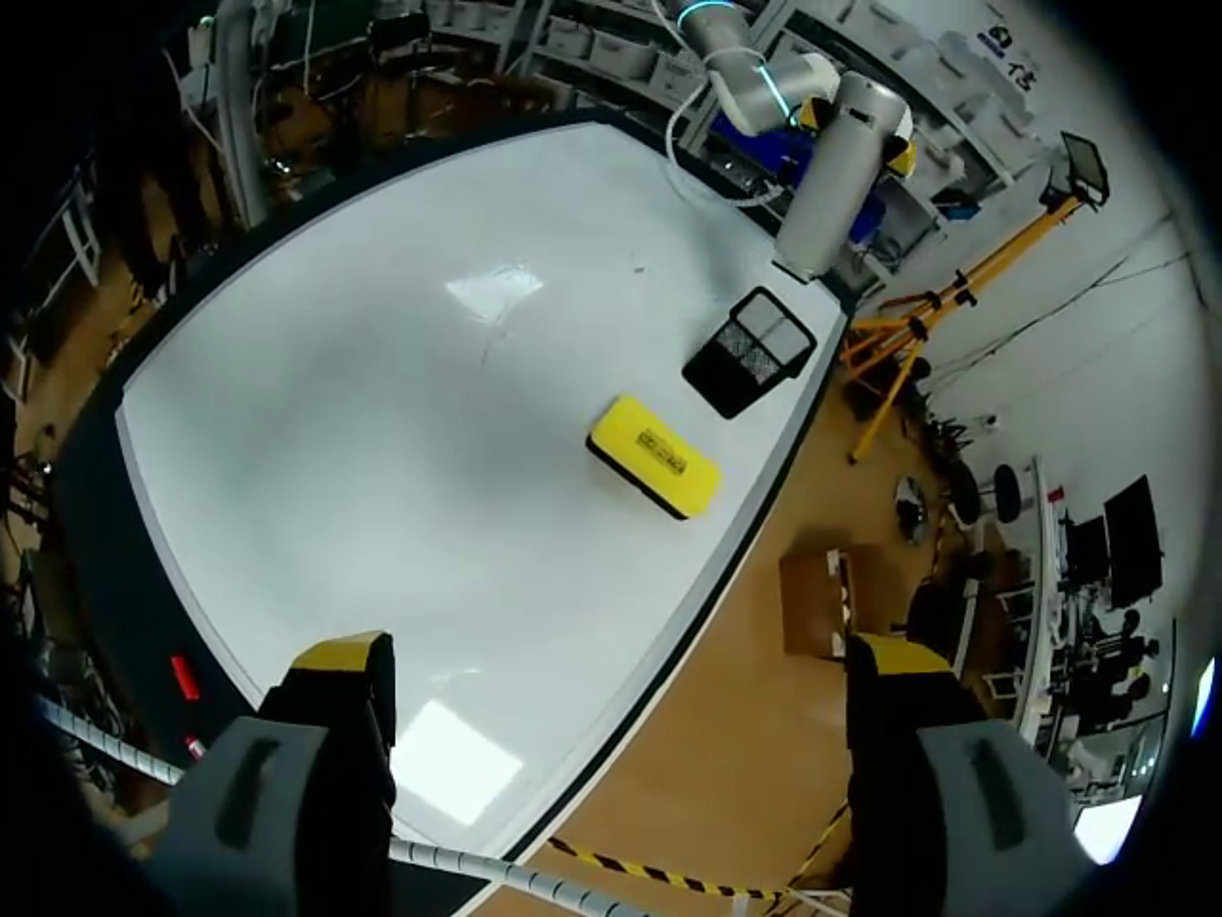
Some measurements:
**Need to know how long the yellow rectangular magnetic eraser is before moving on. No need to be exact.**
I'd say 110 millimeters.

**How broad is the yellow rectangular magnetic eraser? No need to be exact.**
54 millimeters

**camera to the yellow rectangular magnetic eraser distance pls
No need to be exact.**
Maybe 317 millimeters.

